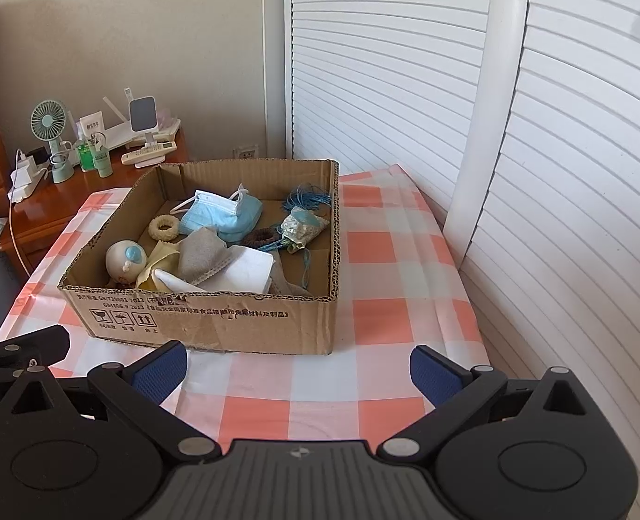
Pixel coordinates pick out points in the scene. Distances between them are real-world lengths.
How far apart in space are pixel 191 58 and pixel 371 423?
100.3 centimetres

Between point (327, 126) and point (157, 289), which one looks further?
point (327, 126)

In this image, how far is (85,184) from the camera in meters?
0.658

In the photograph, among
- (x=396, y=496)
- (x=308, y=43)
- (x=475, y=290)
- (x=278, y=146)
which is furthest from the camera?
(x=278, y=146)

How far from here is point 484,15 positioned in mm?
309

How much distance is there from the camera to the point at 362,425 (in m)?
0.255

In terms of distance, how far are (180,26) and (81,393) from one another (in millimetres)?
1024

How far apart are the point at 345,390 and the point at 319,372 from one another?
1.13 inches

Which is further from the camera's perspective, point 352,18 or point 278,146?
point 278,146

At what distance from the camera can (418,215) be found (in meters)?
0.473

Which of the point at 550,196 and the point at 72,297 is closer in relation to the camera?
the point at 72,297

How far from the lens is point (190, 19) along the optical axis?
752 millimetres

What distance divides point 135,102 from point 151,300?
0.635 meters

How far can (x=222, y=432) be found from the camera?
24.7 centimetres

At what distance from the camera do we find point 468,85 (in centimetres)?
38.6

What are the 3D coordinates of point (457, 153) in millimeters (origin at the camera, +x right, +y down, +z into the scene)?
(195, -151, 449)

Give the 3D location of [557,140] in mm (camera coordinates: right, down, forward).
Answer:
(229, -114, 262)

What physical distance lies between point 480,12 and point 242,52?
775 mm

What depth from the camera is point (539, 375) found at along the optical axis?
343 mm

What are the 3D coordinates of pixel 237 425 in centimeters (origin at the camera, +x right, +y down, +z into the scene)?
(-6.6, 13.4, 25.3)

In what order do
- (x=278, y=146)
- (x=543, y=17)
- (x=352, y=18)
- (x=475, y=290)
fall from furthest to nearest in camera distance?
1. (x=278, y=146)
2. (x=352, y=18)
3. (x=475, y=290)
4. (x=543, y=17)

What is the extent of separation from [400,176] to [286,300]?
1.274 ft

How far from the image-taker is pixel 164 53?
78.4 centimetres
